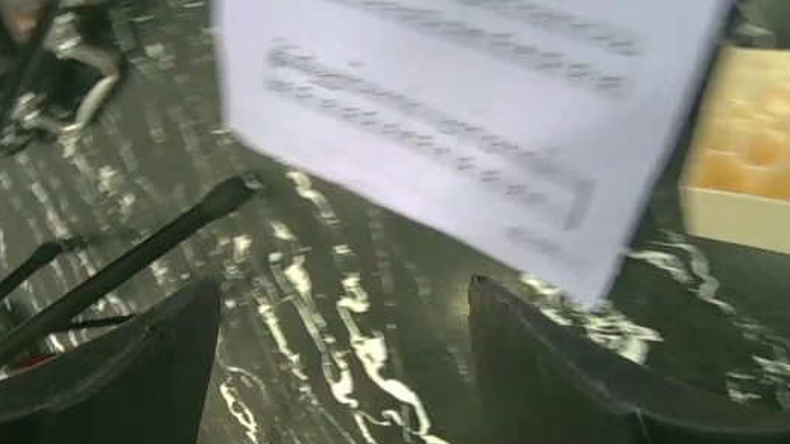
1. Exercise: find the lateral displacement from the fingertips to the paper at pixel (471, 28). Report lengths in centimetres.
4.9 centimetres to the right
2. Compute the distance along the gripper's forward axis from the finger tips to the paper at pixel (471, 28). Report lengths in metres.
0.124 metres
